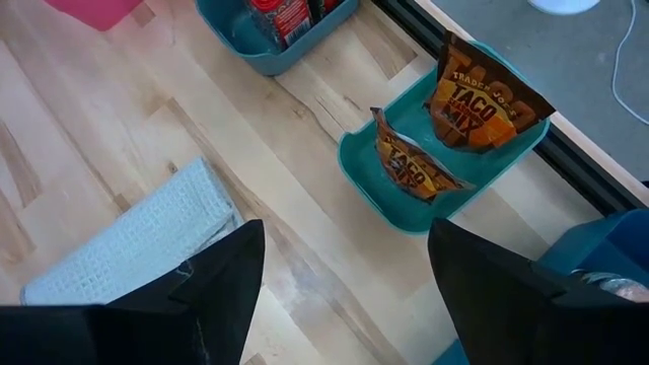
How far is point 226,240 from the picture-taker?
0.286ft

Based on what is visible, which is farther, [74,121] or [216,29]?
[74,121]

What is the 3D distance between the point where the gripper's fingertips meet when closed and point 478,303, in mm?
42

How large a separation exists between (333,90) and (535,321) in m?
0.303

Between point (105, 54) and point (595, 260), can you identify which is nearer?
point (595, 260)

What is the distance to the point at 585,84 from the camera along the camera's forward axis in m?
1.129

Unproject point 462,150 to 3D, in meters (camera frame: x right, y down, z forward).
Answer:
(0.129, -0.028, 0.303)

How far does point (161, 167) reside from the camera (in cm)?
35.1

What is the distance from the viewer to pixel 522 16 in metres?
1.197

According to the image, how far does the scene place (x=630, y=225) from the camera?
0.246m

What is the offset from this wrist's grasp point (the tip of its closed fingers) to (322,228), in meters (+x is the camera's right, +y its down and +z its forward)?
(-0.010, 0.027, 0.209)

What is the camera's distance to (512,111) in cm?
21.4

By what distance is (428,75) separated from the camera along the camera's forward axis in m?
0.289

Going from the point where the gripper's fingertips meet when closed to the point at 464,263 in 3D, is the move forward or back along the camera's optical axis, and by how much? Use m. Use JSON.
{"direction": "back", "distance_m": 0.025}

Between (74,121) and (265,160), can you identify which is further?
(74,121)

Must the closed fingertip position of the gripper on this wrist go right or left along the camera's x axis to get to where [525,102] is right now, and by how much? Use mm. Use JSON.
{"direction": "right", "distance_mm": 113}

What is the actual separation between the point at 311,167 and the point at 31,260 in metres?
0.321

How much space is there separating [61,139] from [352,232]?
0.346 meters

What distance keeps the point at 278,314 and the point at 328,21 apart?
0.933 feet

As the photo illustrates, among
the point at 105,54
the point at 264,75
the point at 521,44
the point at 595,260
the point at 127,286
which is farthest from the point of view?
the point at 521,44

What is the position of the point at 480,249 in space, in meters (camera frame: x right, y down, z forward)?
(0.039, 0.017, 0.081)

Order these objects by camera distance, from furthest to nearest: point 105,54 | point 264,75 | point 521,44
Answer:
point 521,44 > point 105,54 > point 264,75

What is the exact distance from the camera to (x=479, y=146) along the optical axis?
278 mm

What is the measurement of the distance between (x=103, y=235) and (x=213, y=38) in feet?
0.784

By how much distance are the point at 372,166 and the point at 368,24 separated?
15.2cm

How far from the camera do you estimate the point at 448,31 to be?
206 mm

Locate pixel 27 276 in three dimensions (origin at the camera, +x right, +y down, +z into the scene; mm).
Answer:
(-317, 103, 351)
